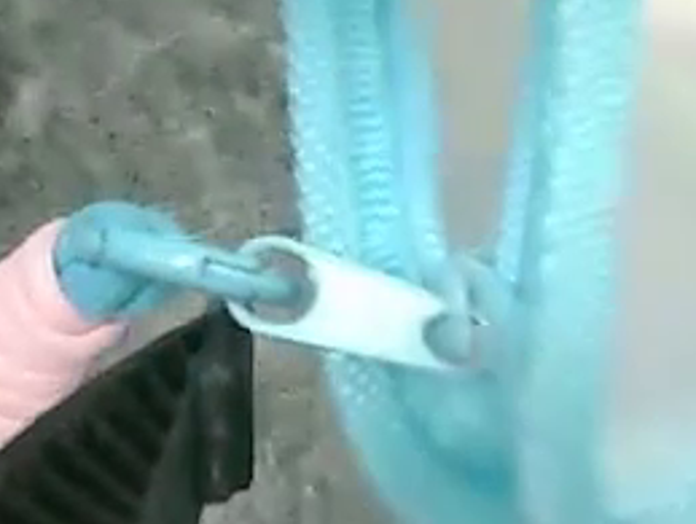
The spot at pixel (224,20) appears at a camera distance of 22.0 cm.
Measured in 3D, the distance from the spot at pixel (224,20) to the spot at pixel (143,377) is 11.6 cm.
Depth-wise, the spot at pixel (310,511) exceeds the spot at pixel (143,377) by 10.2 cm.
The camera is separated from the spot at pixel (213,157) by 21.8 cm.
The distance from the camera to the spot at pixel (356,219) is 13.9 cm.
